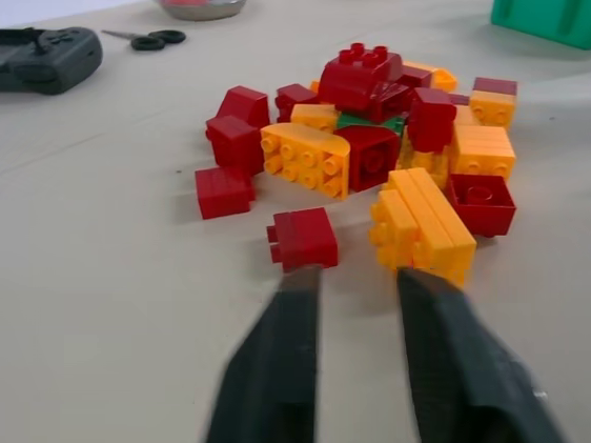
From the camera's view, can you rule out the yellow brick at (309, 157) being to the right of the green block at (577, 23)?
a: yes
b: no
a: yes
If the camera were level and pointing due north, would the green block at (577, 23) be toward the east or west?
a: east
b: west
a: east
If pixel rows were numbered from the bottom of the photo upward, which of the green block at (577, 23) or the yellow brick at (309, 157) would sit on a lower-numbered row?
a: the green block
b: the yellow brick
b: the yellow brick
